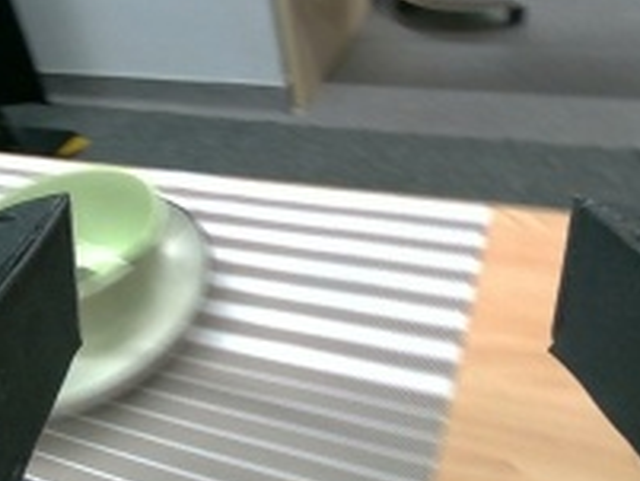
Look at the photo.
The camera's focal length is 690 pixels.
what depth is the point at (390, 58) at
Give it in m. approximately 1.86 metres
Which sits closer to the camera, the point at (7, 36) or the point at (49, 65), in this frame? the point at (7, 36)
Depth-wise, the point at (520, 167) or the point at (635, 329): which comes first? the point at (635, 329)
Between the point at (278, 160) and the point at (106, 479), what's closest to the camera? the point at (106, 479)
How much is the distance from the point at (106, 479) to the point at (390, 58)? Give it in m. approximately 1.66 metres
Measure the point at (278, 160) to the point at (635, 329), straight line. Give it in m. approximately 1.50 metres
